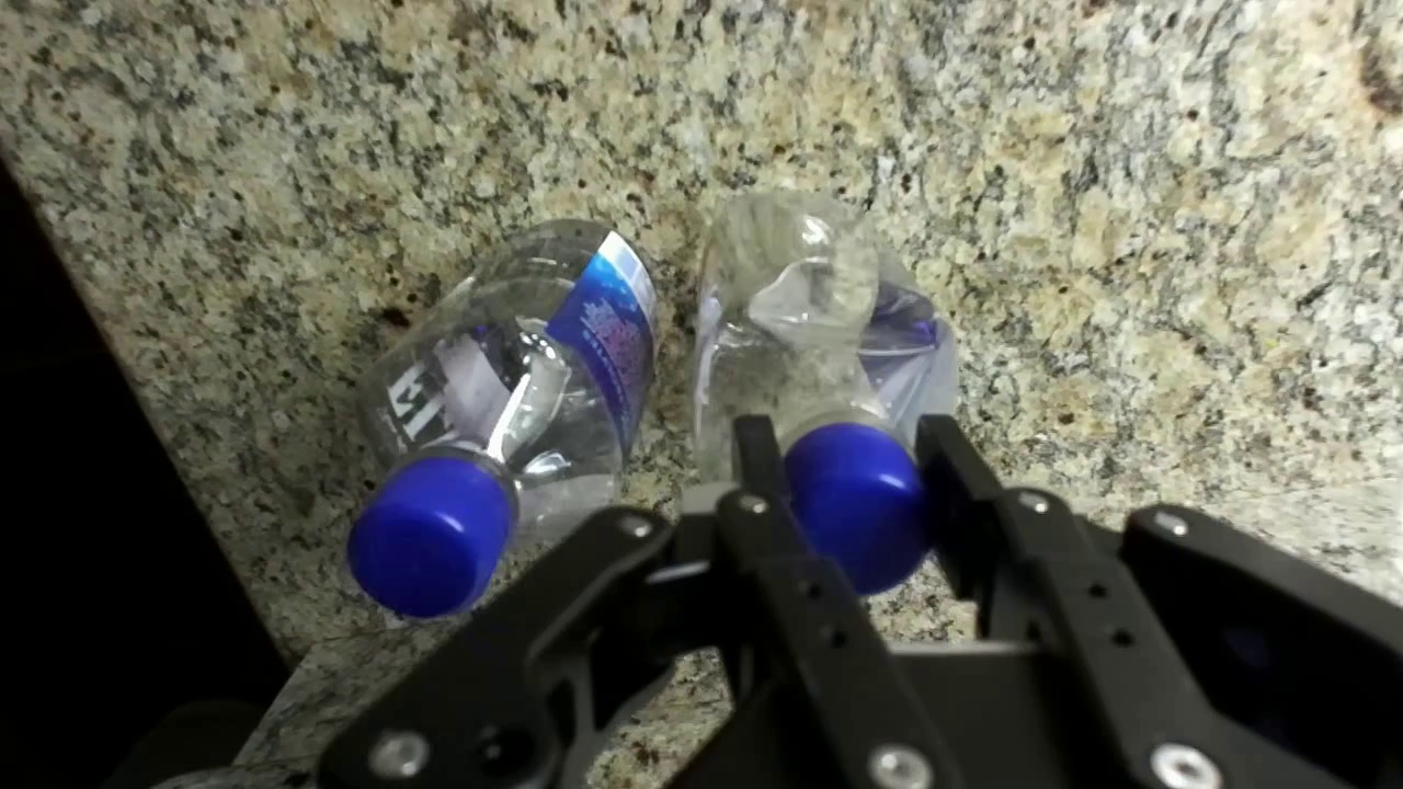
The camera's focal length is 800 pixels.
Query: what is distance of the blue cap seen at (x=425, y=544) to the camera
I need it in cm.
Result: Maybe 15.9 centimeters.
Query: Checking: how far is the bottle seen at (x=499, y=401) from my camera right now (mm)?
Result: Approximately 189 millimeters.
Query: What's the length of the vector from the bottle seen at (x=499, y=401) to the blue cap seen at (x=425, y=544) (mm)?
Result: Roughly 41 millimeters.
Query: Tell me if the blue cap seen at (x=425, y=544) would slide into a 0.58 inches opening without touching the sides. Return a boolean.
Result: False
